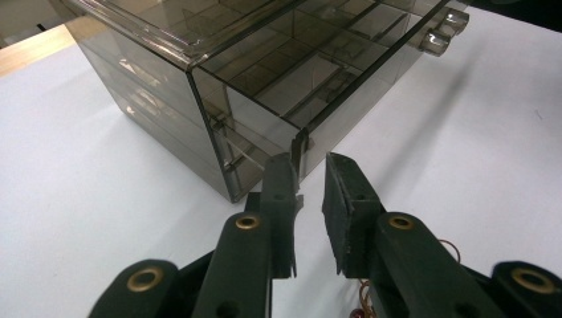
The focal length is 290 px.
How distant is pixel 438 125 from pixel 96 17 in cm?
23.2

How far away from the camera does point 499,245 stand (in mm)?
170

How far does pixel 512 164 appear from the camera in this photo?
204mm

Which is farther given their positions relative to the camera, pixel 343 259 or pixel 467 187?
pixel 467 187

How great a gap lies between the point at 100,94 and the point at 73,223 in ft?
0.40

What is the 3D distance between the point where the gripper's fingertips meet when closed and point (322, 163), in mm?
94

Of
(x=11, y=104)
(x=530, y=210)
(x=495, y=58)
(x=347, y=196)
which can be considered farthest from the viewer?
(x=495, y=58)

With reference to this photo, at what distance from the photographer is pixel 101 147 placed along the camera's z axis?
0.705ft

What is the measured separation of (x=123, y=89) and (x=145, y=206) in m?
0.08

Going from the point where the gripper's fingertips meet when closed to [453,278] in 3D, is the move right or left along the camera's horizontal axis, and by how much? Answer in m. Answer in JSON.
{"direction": "right", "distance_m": 0.022}

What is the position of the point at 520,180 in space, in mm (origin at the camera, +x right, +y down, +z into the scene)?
(164, 15, 196)

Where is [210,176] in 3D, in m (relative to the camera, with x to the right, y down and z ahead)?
(-0.044, 0.011, 0.178)

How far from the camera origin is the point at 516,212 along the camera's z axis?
7.19 inches

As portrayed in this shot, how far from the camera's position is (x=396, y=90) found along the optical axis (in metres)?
0.25

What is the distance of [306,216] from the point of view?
0.598 feet

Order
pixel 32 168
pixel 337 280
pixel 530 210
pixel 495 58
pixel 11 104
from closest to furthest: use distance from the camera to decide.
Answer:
1. pixel 337 280
2. pixel 530 210
3. pixel 32 168
4. pixel 11 104
5. pixel 495 58

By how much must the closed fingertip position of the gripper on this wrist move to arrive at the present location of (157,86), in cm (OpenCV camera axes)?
(-6.8, -4.2, 2.2)

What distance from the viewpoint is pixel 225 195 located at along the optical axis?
18.0 cm

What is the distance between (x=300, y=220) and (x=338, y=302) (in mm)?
51

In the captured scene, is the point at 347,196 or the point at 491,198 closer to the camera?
the point at 347,196

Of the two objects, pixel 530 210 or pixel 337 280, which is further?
pixel 530 210

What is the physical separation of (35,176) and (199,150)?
0.447 ft

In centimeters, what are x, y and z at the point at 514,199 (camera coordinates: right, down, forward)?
(15.4, 2.7, 18.8)

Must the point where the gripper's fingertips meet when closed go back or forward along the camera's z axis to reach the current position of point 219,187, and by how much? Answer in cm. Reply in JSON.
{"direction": "forward", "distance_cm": 6.7}

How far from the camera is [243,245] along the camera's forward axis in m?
0.06

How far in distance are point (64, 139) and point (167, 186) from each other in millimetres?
99

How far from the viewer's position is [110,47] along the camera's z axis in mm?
144
